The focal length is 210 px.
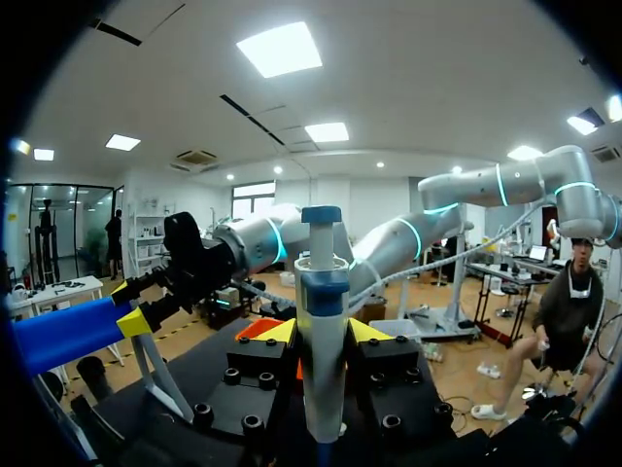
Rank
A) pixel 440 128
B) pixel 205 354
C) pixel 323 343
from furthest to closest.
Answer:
pixel 440 128, pixel 205 354, pixel 323 343

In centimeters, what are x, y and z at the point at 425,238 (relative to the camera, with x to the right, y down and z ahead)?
(21.9, -1.0, 39.6)

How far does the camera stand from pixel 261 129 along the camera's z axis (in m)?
2.705

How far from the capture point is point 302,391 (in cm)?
38.5

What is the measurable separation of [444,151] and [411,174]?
1.566m

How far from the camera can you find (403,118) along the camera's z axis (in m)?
2.283

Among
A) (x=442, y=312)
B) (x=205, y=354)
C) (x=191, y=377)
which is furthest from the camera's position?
(x=442, y=312)

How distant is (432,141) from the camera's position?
9.343 ft

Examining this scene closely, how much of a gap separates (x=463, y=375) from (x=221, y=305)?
2771 mm

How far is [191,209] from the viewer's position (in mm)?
4659

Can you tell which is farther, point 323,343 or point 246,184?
point 246,184

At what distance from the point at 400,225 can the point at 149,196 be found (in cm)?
501.8

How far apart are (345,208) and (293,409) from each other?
16.576ft

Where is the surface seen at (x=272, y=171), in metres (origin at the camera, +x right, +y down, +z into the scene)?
(-1.210, -1.791, 4.848)

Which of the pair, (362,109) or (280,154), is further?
(280,154)

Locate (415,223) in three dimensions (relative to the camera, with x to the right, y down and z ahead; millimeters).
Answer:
(197, -42, 400)

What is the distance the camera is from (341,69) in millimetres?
1447

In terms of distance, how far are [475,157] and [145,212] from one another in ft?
22.707

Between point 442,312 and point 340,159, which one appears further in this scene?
point 340,159

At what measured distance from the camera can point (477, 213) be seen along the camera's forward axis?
14.780ft

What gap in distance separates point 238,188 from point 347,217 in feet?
11.341

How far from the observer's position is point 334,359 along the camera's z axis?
0.094 m

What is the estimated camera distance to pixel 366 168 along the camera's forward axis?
453.5cm
